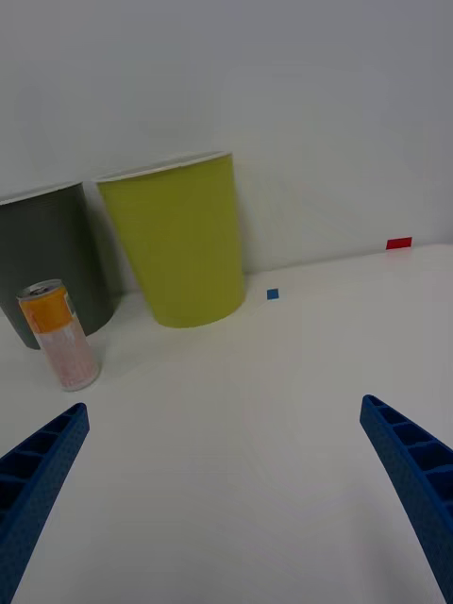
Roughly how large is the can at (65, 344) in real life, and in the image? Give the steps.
Real size ≈ 13.8 cm
Opposite edges: (36, 284), (86, 385)
Size in the image = sqrt((86 - 36)^2 + (385 - 284)^2) = 113 px
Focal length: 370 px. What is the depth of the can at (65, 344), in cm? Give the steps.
Depth = focal length * real size / size in the image = 370 * 13.8 / 113 = 45.2 cm
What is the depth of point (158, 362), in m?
0.488
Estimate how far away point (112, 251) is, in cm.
69.8
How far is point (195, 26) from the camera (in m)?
0.531
